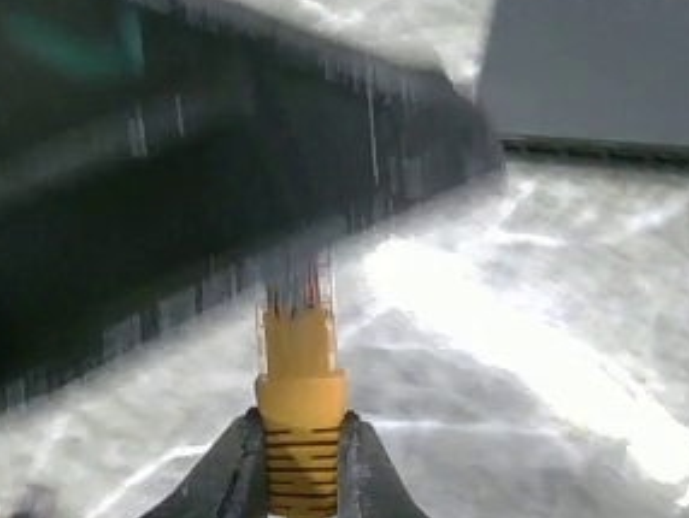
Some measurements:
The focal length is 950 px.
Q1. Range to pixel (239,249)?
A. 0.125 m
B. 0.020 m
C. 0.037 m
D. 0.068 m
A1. A. 0.125 m

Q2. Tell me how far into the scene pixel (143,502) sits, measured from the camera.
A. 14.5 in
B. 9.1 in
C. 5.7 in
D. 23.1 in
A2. A. 14.5 in

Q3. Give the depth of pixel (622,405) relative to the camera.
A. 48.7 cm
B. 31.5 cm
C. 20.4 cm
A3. B. 31.5 cm

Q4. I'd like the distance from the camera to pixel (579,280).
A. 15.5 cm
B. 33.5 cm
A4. B. 33.5 cm

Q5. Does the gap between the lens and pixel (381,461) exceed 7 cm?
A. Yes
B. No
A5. A. Yes

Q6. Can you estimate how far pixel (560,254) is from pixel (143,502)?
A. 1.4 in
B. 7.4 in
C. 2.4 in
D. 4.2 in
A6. B. 7.4 in

